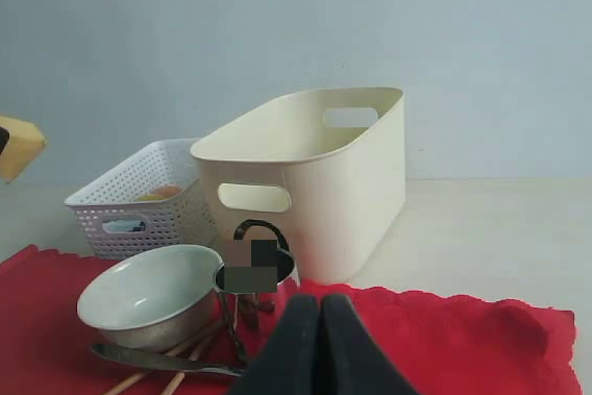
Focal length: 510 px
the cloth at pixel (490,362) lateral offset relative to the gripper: Right: 11.5 cm
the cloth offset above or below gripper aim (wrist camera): Down: 15.3 cm
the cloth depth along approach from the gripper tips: 17.1 cm
